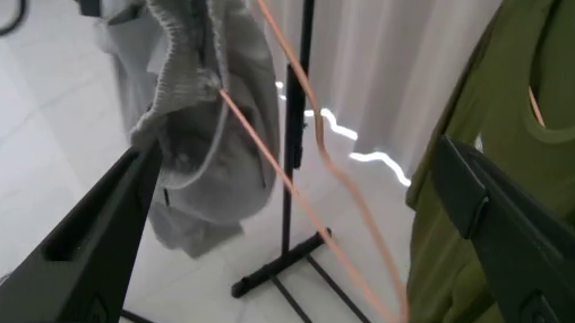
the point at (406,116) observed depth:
1478 mm
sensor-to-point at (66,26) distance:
2580 mm
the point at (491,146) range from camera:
480 mm
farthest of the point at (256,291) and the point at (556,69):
The point at (256,291)
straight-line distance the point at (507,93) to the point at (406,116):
1044 mm
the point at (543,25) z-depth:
425 mm
